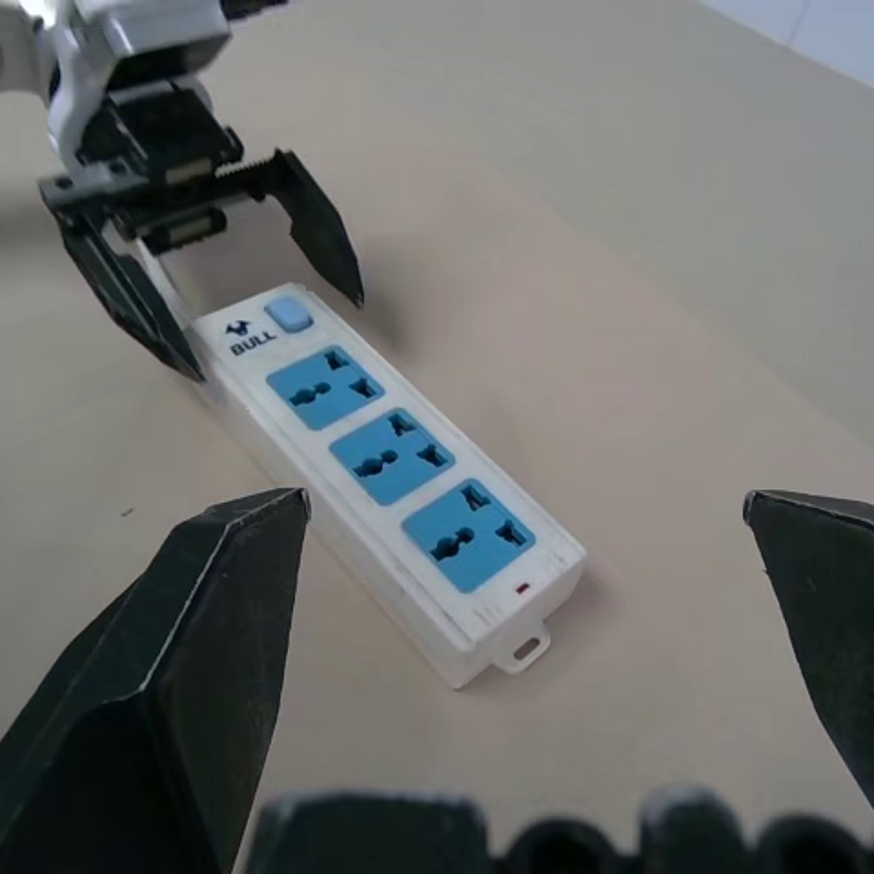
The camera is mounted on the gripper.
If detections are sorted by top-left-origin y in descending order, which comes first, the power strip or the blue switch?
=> The power strip.
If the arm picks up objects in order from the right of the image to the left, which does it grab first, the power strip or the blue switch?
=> The power strip.
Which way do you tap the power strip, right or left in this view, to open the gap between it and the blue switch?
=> Right.
